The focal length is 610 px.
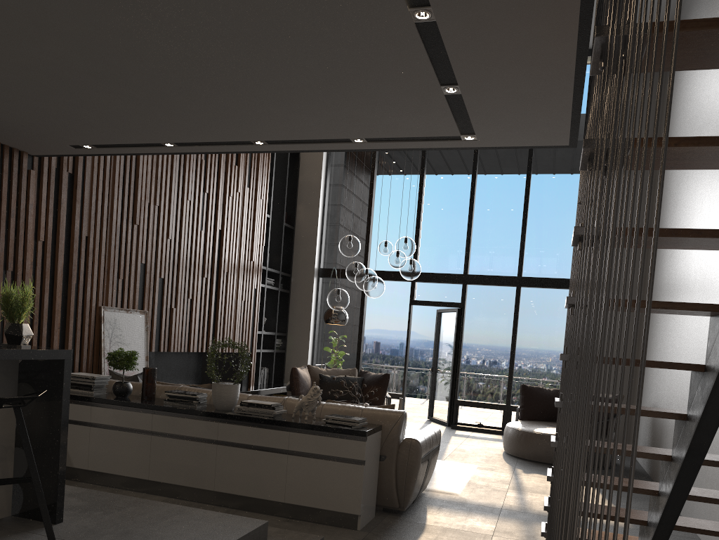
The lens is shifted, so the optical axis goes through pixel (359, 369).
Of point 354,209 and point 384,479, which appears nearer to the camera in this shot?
point 384,479

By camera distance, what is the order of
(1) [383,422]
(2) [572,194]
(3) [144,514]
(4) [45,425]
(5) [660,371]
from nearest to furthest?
(4) [45,425], (3) [144,514], (1) [383,422], (5) [660,371], (2) [572,194]

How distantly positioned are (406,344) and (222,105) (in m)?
6.93

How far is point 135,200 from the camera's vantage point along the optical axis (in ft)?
21.1

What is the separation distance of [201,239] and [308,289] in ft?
10.5

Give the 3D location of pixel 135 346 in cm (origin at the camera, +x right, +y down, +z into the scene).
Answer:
(-238, -25, 655)

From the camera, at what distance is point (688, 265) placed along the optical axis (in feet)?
20.1

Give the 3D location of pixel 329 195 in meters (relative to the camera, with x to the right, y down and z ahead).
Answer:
(-0.52, -3.05, 10.77)

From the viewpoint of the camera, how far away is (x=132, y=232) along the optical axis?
6.44m

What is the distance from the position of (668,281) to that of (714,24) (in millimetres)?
6170

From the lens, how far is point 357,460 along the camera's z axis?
13.9 feet

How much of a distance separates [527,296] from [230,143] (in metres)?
6.50

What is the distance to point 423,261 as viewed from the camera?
1030 centimetres

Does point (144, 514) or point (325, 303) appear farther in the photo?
point (325, 303)

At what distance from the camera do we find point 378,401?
8532mm

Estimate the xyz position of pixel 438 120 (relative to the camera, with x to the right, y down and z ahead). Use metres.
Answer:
(0.47, -1.47, 3.64)

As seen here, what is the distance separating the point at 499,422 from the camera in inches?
392

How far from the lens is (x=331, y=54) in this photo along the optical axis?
2895mm

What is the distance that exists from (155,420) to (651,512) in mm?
3469

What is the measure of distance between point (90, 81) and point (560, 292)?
25.5ft

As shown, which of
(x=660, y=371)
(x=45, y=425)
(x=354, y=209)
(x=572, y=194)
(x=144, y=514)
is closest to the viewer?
(x=45, y=425)

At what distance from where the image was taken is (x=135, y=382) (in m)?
5.37

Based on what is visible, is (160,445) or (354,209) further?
(354,209)
